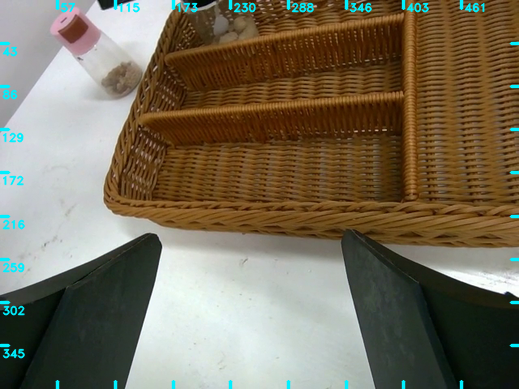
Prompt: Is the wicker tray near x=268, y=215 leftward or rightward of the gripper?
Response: For the wicker tray near x=268, y=215, it's right.

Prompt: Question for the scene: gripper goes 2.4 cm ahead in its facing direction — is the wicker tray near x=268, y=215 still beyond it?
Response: Yes

